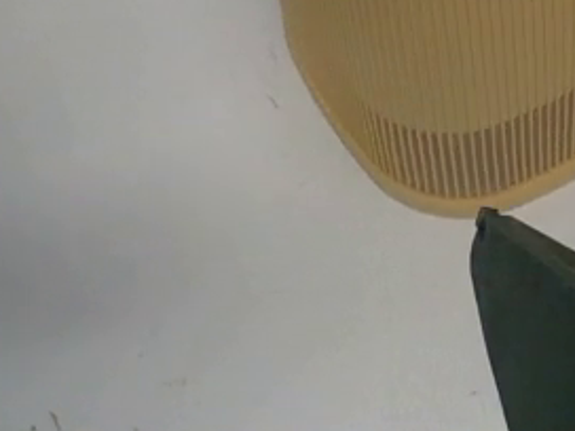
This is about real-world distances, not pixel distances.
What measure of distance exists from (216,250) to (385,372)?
142 millimetres

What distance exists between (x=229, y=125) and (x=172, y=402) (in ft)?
0.665

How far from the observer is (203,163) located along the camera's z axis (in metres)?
0.662

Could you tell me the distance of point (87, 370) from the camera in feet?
2.032

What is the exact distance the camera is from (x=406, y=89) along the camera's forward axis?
0.498 metres

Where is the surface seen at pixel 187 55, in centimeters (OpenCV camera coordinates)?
(-7.9, -12.7, 70.1)

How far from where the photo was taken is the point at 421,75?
475mm

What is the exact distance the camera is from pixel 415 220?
61.5 cm

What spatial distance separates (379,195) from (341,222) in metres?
0.032

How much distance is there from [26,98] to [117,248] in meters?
0.158

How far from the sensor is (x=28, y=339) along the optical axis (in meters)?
0.636

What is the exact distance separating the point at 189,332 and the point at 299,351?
7.6 centimetres

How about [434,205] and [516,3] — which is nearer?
[516,3]

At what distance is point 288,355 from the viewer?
1.963ft

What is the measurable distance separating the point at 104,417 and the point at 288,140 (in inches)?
8.99

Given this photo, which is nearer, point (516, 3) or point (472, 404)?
point (516, 3)

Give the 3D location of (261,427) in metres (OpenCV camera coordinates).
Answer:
(-0.017, 0.130, 0.585)

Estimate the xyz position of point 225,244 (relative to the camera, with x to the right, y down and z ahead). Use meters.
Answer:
(-0.044, 0.017, 0.635)

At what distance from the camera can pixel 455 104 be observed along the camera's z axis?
0.502m

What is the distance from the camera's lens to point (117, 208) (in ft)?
2.167
